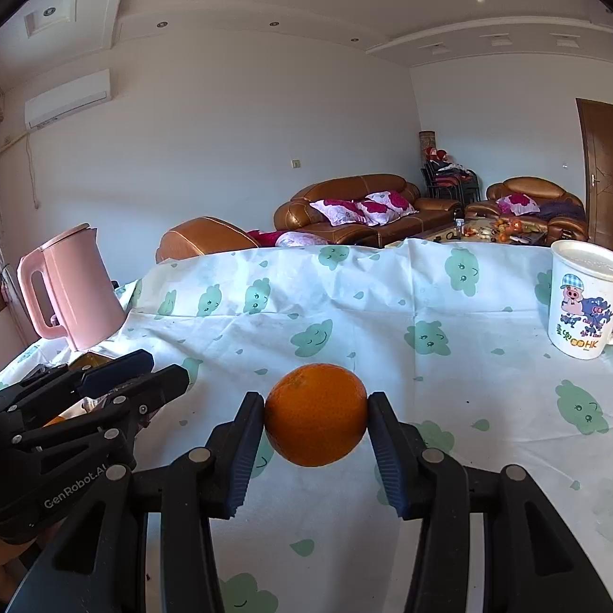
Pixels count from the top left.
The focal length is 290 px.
**Question:** Give me the width of the orange, please. (in cm) A rough figure will do. Just the number.
**Answer:** 4

